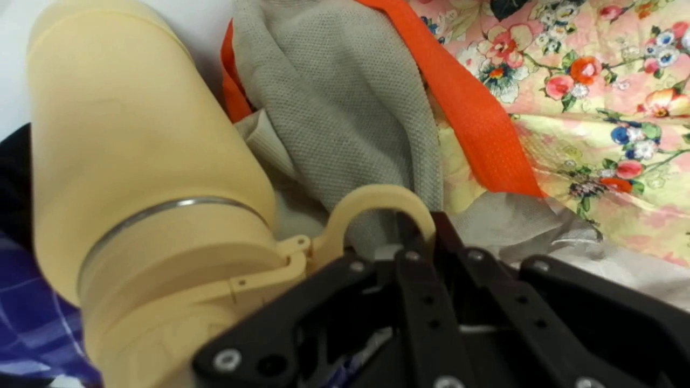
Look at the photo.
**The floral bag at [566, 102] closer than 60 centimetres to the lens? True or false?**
true

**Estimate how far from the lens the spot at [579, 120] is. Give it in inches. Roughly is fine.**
9

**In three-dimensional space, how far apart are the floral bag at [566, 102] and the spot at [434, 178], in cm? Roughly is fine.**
14

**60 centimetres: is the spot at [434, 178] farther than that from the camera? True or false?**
false

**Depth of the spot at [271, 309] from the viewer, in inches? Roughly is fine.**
4

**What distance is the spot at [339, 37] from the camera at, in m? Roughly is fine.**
0.26

